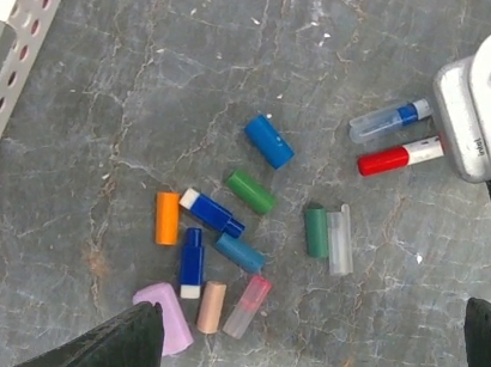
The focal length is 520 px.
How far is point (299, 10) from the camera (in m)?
0.31
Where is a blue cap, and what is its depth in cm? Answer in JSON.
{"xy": [262, 134], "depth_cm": 30.1}
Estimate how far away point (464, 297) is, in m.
0.35
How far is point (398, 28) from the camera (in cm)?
32.3
